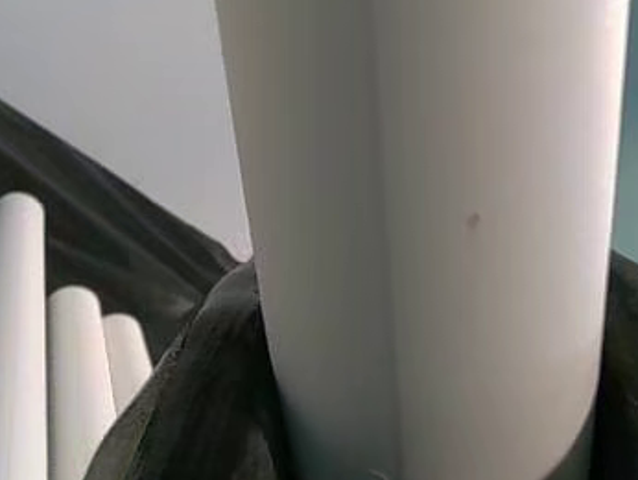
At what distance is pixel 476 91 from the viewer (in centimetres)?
5.3

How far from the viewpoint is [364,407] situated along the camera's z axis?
63 mm

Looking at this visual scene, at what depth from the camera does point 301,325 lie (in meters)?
0.064

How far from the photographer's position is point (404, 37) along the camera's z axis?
0.052 meters

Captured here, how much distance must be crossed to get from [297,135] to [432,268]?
0.014m

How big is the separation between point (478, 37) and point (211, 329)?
37mm

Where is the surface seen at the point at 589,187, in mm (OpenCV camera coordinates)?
(21, -4, 58)

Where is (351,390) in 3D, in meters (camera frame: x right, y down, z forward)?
(0.003, 0.012, 0.063)

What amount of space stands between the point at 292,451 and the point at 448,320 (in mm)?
23

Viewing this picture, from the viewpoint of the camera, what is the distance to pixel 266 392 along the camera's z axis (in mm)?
68

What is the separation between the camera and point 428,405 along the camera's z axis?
0.061 metres

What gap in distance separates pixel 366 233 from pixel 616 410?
0.029 m

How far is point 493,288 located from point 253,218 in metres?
0.021

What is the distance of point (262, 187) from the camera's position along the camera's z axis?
62mm

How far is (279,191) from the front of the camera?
0.060 meters

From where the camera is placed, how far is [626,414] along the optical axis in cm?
6.5

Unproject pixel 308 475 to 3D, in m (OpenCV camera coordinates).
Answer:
(-0.001, 0.022, 0.071)
